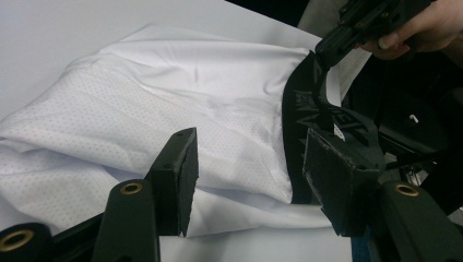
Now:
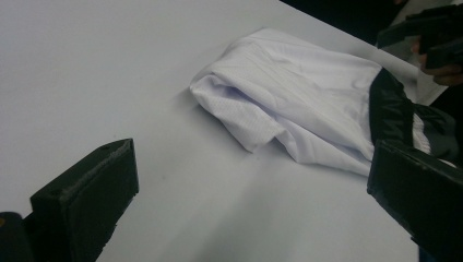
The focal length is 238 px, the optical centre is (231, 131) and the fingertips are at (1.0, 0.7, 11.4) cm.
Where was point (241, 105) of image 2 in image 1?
[70, 180]
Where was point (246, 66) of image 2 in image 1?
[75, 107]
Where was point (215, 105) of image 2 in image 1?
[18, 193]
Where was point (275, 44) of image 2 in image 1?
[158, 45]
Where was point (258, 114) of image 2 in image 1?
[97, 189]
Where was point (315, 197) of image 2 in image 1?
out of view
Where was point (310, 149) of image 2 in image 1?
[199, 217]
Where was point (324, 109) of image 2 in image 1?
[220, 141]
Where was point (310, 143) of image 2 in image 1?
[197, 210]
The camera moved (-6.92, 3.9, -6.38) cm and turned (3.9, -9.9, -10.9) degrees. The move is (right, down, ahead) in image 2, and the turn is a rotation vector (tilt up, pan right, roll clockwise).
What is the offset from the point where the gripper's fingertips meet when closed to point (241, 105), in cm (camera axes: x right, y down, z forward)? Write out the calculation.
In image 1: (70, 180)
Lens distortion: small
Corrected for the turn = (70, 180) rotated by (-3.9, 9.9, 10.9) degrees = (116, 166)
Shift in x = 116 - 241 = -125 px
Pixels from centre = 116 - 231 = -115 px
Depth = (focal length * move right - pixels from centre * move ahead) / shift = (238 * (-6.92) - (-115) * (-6.38)) / (-125) = (-1646.96 - 733.7) / (-125) = -2380.66 / (-125) = 19.0 cm
Right of the camera = (x - centre x) * depth / focal length = (241 - 231) * 19.0 / 238 = 0.8 cm
Down from the camera = (y - centre y) * depth / focal length = (105 - 131) * 19.0 / 238 = -2.1 cm
From the fingertips = (right, down, depth) - fingertips = (0.8, -2.1, 19.0) - (1.0, 0.7, 11.4) = (-0.2, -2.8, 7.6) cm
Between the fingers? no
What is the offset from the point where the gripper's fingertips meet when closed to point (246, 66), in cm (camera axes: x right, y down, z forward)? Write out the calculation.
In image 1: (75, 107)
Lens distortion: small
Corrected for the turn = (75, 107) rotated by (-3.9, 9.9, 10.9) degrees = (134, 102)
Shift in x = 134 - 246 = -112 px
Pixels from centre = 134 - 231 = -97 px
Depth = (focal length * move right - pixels from centre * move ahead) / shift = (238 * (-6.92) - (-97) * (-6.38)) / (-112) = (-1646.96 - 618.86) / (-112) = -2265.82 / (-112) = 20.2 cm
Right of the camera = (x - centre x) * depth / focal length = (246 - 231) * 20.2 / 238 = 1.3 cm
Down from the camera = (y - centre y) * depth / focal length = (66 - 131) * 20.2 / 238 = -5.5 cm
From the fingertips = (right, down, depth) - fingertips = (1.3, -5.5, 20.2) - (1.0, 0.7, 11.4) = (0.3, -6.2, 8.8) cm
Between the fingers? no
